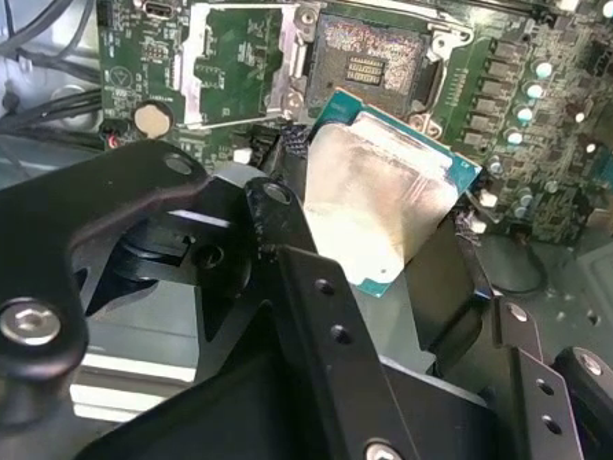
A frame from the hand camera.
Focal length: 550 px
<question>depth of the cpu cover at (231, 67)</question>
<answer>Approx. 29.9 cm</answer>
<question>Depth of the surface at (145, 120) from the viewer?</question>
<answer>Approx. 31.4 cm</answer>
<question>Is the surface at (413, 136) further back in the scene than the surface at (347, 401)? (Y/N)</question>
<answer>Y</answer>
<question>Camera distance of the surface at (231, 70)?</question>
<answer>Approx. 30.0 cm</answer>
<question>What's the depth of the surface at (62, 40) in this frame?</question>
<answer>Approx. 31.1 cm</answer>
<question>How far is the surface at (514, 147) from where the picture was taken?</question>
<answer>Approx. 31.4 cm</answer>
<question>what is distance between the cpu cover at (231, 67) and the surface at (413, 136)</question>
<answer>Approx. 18.5 cm</answer>
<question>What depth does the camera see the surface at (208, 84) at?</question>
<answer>Approx. 30.5 cm</answer>
